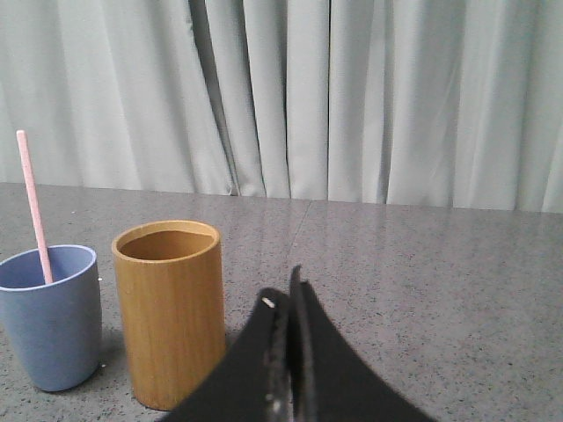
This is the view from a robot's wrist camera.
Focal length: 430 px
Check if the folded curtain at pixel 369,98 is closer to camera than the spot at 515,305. no
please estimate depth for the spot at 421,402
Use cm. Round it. It's about 35 cm away.
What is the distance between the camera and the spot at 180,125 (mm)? Depth: 844 mm.
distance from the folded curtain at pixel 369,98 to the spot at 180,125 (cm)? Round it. It's about 36 cm.
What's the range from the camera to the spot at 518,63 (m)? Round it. About 0.68 m.
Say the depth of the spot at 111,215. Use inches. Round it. Somewhere near 30 in.
